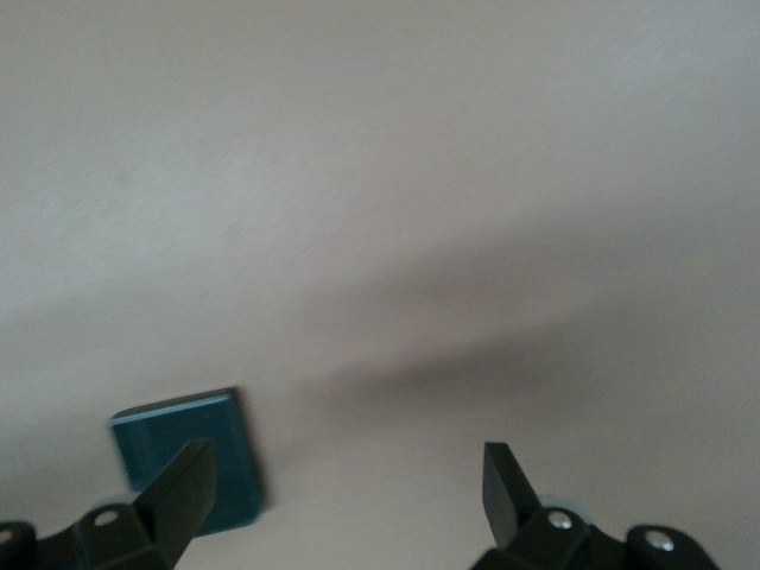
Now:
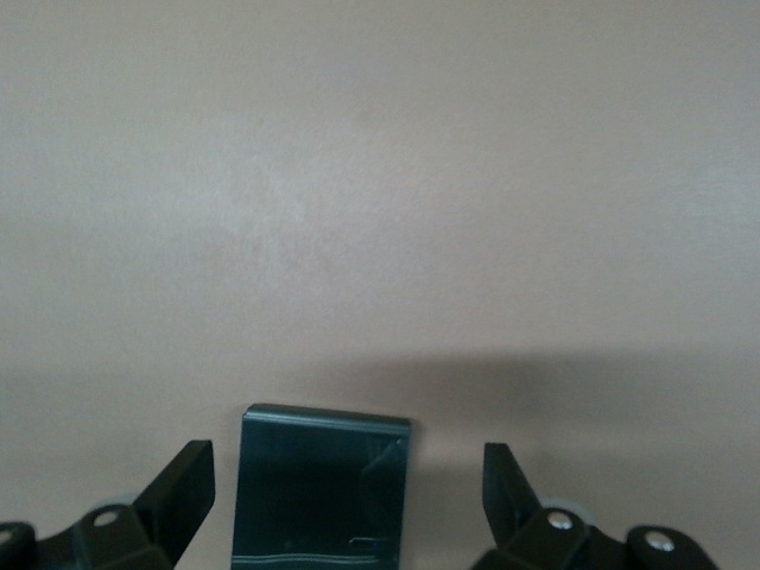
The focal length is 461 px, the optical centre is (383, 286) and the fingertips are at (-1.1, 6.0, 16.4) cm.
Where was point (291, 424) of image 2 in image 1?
[147, 418]
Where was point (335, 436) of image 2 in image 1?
[180, 418]
